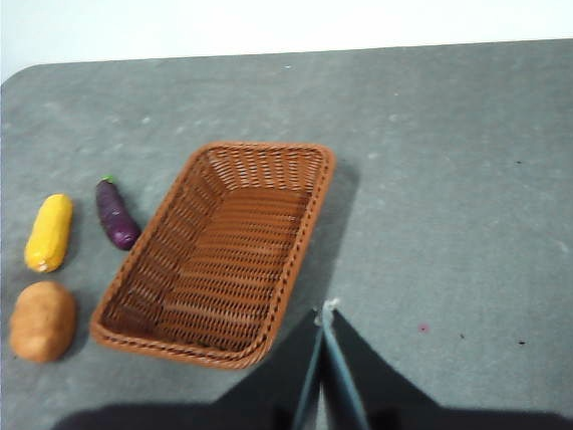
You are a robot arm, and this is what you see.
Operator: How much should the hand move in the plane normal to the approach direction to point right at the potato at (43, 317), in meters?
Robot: left: 0.29, then down: 0.18
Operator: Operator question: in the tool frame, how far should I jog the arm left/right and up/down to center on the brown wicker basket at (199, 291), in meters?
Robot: left: 0.14, then down: 0.17
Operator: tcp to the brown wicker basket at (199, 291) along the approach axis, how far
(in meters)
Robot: 0.33
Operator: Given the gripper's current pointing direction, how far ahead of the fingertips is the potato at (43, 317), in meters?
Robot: 0.29
